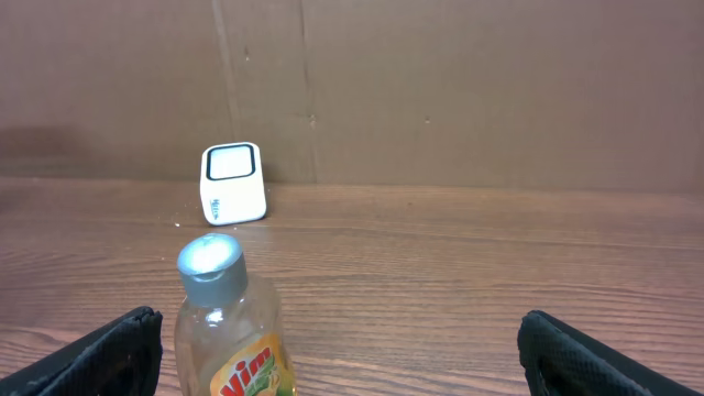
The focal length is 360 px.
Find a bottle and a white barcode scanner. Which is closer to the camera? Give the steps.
Bottle: pixel (233, 363), depth: about 17.9 cm
White barcode scanner: pixel (233, 198), depth: about 51.1 cm
Compare the depths: 17.9 < 51.1
Answer: bottle
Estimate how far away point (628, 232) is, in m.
0.461
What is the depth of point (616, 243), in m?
0.439
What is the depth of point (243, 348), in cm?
18.0
